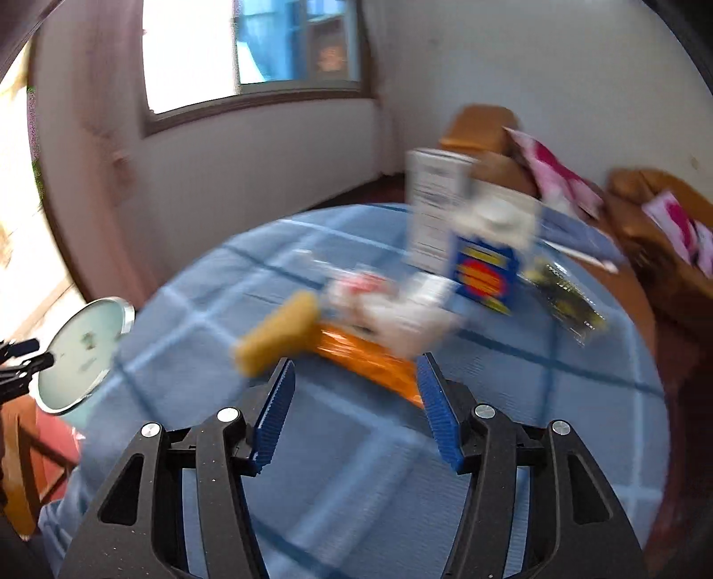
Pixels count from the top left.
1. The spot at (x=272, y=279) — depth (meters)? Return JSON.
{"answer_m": 0.307}
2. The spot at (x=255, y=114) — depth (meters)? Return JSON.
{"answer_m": 1.229}
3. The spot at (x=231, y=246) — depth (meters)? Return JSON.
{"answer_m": 0.362}
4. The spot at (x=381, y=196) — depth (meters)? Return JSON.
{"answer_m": 2.287}
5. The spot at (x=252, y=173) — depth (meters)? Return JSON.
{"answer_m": 1.386}
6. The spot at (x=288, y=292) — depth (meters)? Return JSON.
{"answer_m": 0.288}
